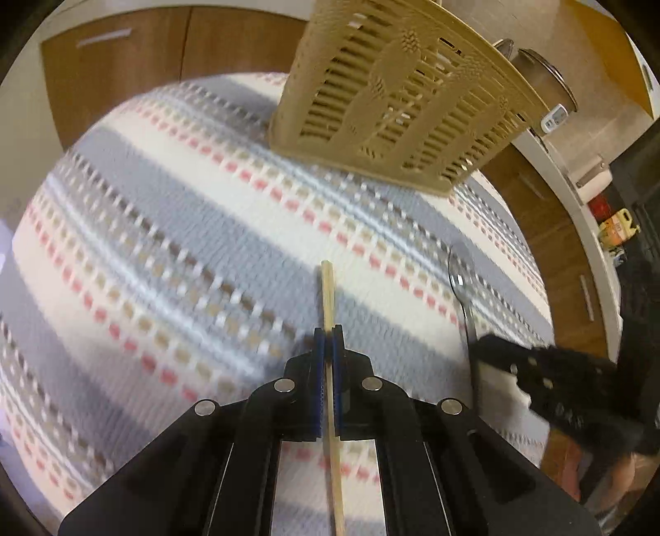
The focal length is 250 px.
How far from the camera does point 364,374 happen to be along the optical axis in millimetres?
89

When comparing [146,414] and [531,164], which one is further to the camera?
[531,164]

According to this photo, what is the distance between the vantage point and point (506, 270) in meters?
0.238

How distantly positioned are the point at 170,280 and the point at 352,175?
0.500 feet

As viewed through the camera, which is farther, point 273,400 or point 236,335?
point 236,335

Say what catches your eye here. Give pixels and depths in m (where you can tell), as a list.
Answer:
- wooden chopstick [328, 288]: 0.145 m
- spoon [458, 280]: 0.195 m
- tan slotted utensil basket [404, 98]: 0.129 m
- striped cloth [164, 247]: 0.120 m
- metal pot [544, 78]
- pale counter [578, 215]

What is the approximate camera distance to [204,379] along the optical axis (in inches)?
4.14

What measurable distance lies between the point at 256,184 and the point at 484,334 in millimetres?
216

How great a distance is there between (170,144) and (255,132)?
68 mm

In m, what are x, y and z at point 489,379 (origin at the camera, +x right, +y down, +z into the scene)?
(0.137, 0.092, 0.172)

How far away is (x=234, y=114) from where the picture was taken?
175 mm

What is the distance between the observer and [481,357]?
16.3 cm

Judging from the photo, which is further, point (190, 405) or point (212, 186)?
point (212, 186)

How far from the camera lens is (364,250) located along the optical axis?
168mm

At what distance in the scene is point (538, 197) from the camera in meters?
0.504

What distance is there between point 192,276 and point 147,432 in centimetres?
8.8

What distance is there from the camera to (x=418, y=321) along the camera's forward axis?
0.164m

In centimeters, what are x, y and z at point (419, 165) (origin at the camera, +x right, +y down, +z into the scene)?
(7.5, -9.0, 18.9)
